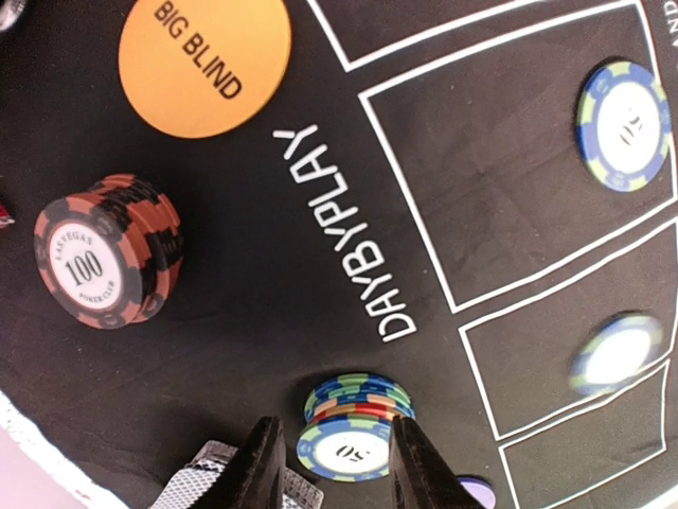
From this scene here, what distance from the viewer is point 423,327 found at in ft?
0.361

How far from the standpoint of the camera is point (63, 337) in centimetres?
12.3

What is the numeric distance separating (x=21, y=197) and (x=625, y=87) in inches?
8.09

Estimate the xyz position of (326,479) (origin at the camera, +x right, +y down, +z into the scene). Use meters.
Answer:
(-0.004, 0.107, 0.145)

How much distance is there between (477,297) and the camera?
0.345 ft

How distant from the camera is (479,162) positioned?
89 mm

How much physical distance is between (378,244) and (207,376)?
81mm

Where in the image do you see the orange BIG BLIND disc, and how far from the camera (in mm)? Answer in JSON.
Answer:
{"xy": [203, 66], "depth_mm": 80}

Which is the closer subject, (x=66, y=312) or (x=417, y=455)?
(x=417, y=455)

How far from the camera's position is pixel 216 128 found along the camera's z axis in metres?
0.086

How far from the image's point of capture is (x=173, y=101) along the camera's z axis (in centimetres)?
8.3

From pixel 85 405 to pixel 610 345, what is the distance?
0.786 ft

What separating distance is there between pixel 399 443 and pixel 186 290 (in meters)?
0.078

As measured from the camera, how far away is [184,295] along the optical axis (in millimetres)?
110

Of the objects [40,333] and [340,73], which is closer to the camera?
[340,73]

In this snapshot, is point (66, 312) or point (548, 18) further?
point (66, 312)

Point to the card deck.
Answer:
(202, 487)

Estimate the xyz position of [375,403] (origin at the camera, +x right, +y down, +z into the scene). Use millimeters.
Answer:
(13, 50, 110)

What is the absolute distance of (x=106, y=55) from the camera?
0.080 m
